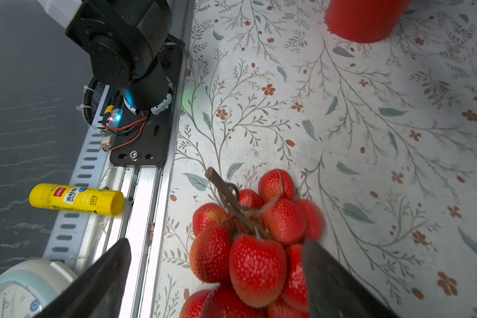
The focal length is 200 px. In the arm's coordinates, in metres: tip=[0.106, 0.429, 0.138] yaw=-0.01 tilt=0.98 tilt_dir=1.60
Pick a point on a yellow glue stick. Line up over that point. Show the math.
Yellow glue stick: at (77, 199)
Where the gripper would land: (219, 252)
Gap right in the picture ≈ -0.151 m
Gap up in the picture ≈ 0.047 m
Picture right, in the arm's axes = (cos(yaw), sin(yaw)) = (cos(-0.01), sin(-0.01)) = (1.000, -0.010)
Picture up, in the arm's axes = (-sin(yaw), cos(yaw)) = (0.010, 1.000)
Move = gap right × picture right + gap up × picture up = -0.151 × (1.000, -0.010) + 0.047 × (0.010, 1.000) = (-0.151, 0.049) m
Goal = tip + move = (0.106, 0.429) + (-0.151, 0.049) = (-0.045, 0.478) m
Distance to move = √((-0.151)² + 0.049²) = 0.159 m
Lined up already (within 0.02 m)? 0.159 ≥ 0.02, so no
